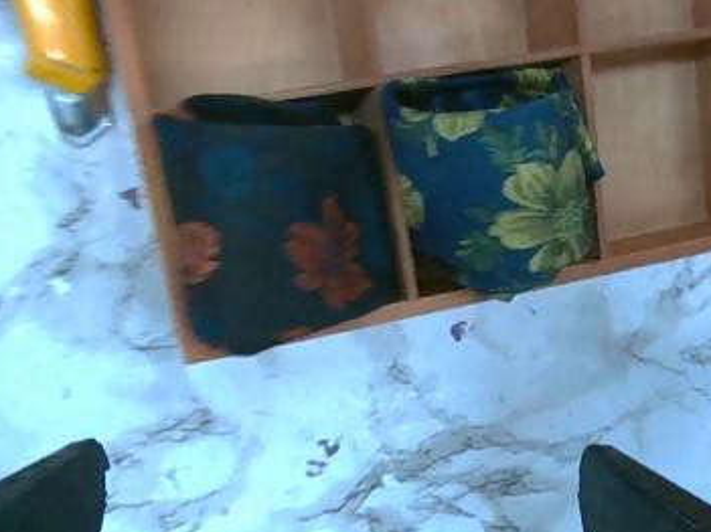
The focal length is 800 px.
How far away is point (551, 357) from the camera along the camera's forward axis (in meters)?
0.374

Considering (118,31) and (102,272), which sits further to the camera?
(102,272)

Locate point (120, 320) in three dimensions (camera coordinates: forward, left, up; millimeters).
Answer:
(328, 96, -23)

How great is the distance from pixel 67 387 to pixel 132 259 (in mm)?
59

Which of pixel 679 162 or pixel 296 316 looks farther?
pixel 679 162

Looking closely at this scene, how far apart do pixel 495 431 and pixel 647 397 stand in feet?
0.272

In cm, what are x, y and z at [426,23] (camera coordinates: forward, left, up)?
(34.5, -3.0, 10.1)

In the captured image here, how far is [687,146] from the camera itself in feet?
1.244

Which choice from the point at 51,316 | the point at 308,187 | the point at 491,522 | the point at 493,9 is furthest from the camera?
the point at 491,522

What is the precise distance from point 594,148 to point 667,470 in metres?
0.193

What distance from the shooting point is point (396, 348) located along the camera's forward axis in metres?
0.356

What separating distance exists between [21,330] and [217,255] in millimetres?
116

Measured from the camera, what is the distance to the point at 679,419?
0.395 metres

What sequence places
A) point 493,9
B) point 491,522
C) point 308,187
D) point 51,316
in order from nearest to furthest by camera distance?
point 308,187 < point 51,316 < point 493,9 < point 491,522

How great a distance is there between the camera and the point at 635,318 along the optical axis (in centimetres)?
38.3

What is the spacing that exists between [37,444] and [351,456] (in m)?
0.134

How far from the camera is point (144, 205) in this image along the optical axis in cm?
32.7

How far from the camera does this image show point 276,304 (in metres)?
0.260

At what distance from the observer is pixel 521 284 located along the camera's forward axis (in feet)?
0.924

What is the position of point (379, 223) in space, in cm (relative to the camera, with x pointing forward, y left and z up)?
(30.1, -0.9, 1.5)

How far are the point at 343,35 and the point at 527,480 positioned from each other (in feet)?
0.723

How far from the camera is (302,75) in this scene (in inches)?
13.29

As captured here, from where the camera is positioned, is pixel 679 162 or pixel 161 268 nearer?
pixel 161 268
